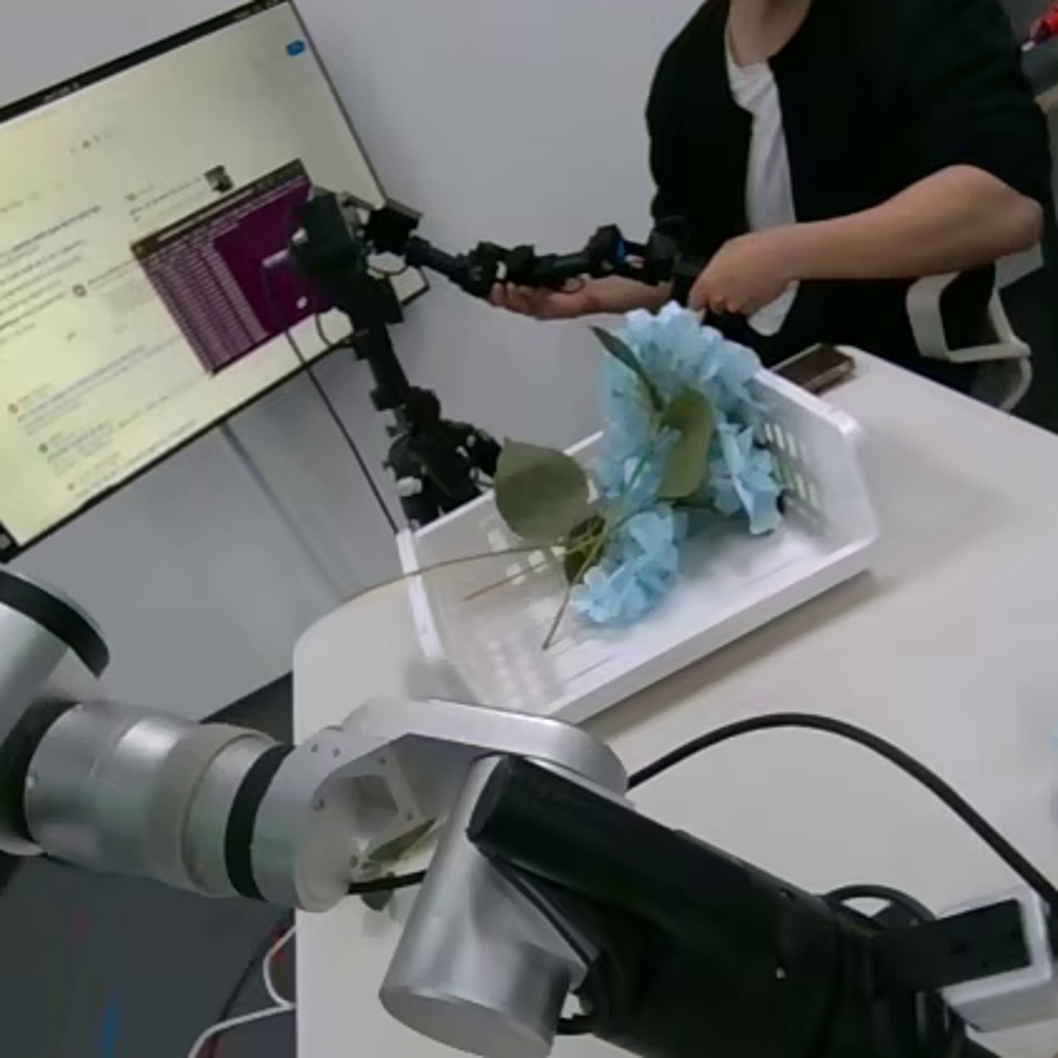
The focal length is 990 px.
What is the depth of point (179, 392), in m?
1.959
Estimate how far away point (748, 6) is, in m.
1.149
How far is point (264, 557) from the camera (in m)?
2.518
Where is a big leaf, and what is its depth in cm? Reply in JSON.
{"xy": [532, 492], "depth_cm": 92.9}
